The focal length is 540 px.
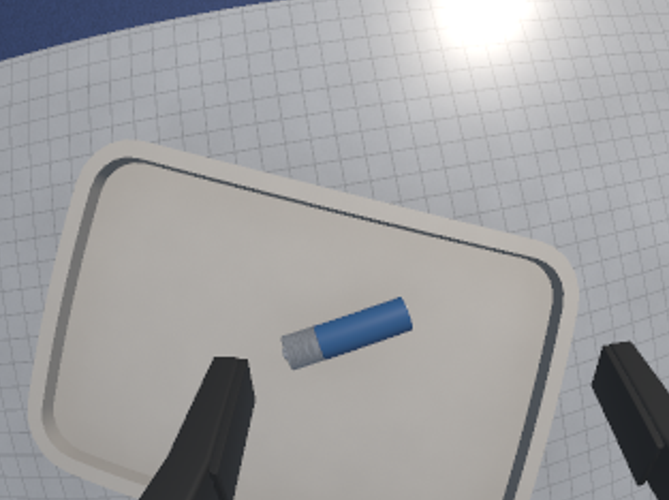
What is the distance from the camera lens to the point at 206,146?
22.2 cm

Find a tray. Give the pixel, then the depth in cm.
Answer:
(332,430), 21.5 cm

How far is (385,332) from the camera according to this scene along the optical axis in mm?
204

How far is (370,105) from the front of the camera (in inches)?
8.88

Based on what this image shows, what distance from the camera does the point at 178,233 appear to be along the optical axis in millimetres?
217

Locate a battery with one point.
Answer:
(347, 334)

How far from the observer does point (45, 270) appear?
0.713 ft

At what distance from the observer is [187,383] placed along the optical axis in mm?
214

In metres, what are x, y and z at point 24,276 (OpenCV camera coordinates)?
(-0.141, 0.016, 0.217)

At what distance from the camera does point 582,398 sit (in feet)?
0.726

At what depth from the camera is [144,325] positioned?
21.5 centimetres

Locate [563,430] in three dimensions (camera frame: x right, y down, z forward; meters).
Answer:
(0.102, 0.085, 0.220)
